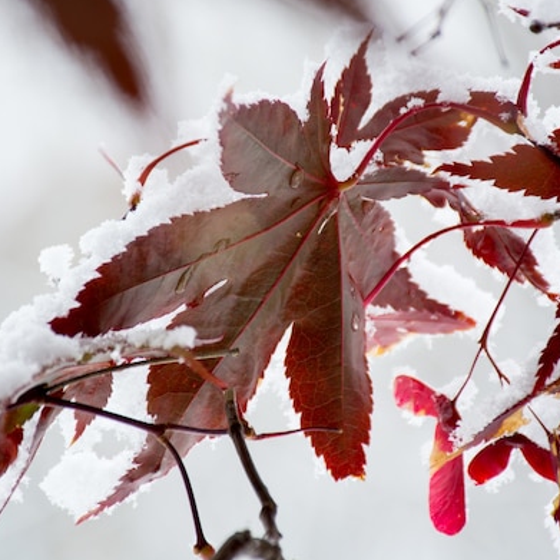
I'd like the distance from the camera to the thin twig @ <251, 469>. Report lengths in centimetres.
about 15.3 cm

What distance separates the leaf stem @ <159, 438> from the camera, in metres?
about 0.175 m

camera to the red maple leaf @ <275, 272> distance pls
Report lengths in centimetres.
about 19.4 cm

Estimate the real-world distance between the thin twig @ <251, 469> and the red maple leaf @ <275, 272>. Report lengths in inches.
about 2.0 in

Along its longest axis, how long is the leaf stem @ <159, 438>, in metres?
about 0.040 m

